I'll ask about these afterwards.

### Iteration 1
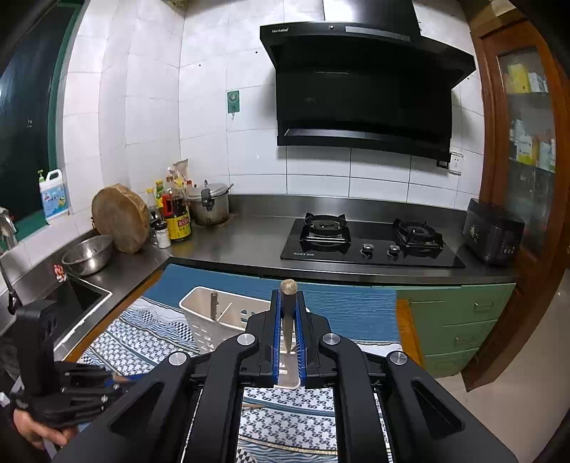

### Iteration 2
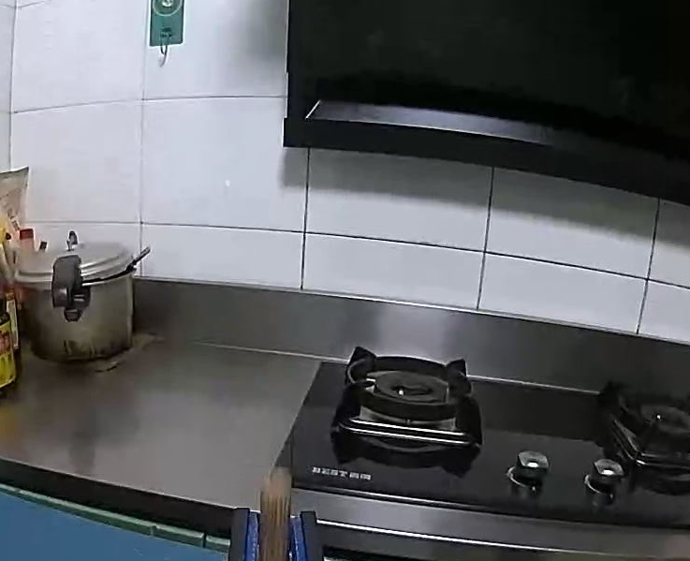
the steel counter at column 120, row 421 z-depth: 74.1 cm
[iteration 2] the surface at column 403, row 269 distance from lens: 105.5 cm
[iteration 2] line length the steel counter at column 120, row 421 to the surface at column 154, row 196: 49.9 cm
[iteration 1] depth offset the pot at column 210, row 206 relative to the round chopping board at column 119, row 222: 21.7 cm
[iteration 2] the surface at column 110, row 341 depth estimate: 95.6 cm
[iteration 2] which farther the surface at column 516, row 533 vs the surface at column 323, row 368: the surface at column 323, row 368
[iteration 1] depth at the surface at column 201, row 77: 93.9 cm
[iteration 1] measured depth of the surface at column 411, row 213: 103.3 cm
